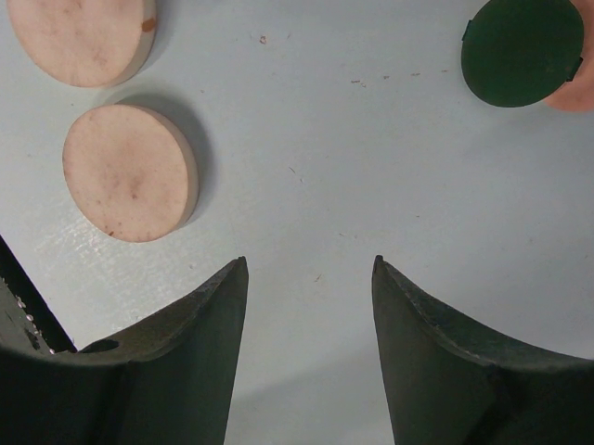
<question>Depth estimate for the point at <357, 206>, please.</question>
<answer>Around 23.6 centimetres.</answer>
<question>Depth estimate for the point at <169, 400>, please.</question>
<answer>Around 6.9 centimetres.</answer>
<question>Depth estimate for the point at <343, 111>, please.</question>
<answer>Around 22.3 centimetres.</answer>
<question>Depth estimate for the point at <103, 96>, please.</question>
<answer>Around 25.5 centimetres.</answer>
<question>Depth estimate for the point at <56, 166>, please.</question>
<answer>Around 27.8 centimetres.</answer>
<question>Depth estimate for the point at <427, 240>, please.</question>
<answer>Around 23.2 centimetres.</answer>
